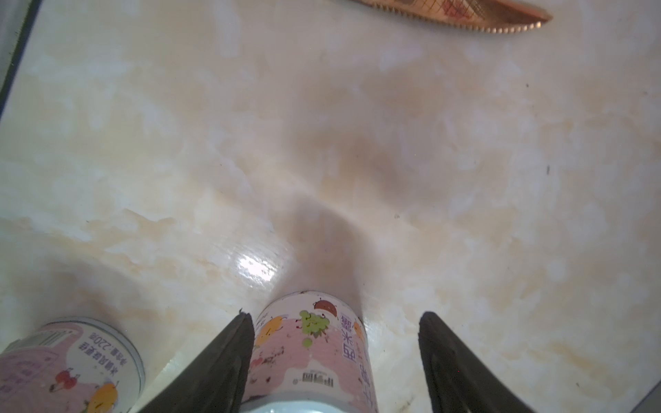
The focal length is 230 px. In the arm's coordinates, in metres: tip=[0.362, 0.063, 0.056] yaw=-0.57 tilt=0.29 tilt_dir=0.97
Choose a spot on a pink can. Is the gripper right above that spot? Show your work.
Pink can: pixel (311, 343)
Spot straight below the gripper: (330, 271)
Offset right in the picture ≈ -0.009 m
Offset up in the picture ≈ -0.013 m
Picture right, in the arm's axes = (cos(yaw), sin(yaw)) = (cos(-0.57), sin(-0.57)) = (0.842, -0.540)
Picture up, in the arm's axes = (-sin(yaw), cos(yaw)) = (0.540, 0.842)
Move = offset right · picture right + offset up · picture up = -0.009 · (0.842, -0.540) + (-0.013) · (0.540, 0.842) = (-0.015, -0.006) m
New position = tip + move = (0.362, 0.063) + (-0.015, -0.006) = (0.347, 0.057) m
Distance to move = √((-0.015)² + (-0.006)²) = 0.016 m
Lined up (within 0.02 m)? 0.016 < 0.02, so yes
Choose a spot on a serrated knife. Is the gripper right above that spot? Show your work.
Serrated knife: pixel (465, 14)
Spot straight below the gripper: (330, 271)
Offset right in the picture ≈ 0.067 m
Offset up in the picture ≈ 0.129 m
Picture right, in the arm's axes = (cos(yaw), sin(yaw)) = (cos(-0.57), sin(-0.57)) = (0.842, -0.540)
Picture up, in the arm's axes = (-sin(yaw), cos(yaw)) = (0.540, 0.842)
Move = offset right · picture right + offset up · picture up = 0.067 · (0.842, -0.540) + 0.129 · (0.540, 0.842) = (0.126, 0.072) m
New position = tip + move = (0.362, 0.063) + (0.126, 0.072) = (0.488, 0.135) m
Distance to move = √(0.126² + 0.072²) = 0.145 m
Lined up (within 0.02 m)? 0.145 ≥ 0.02, so no
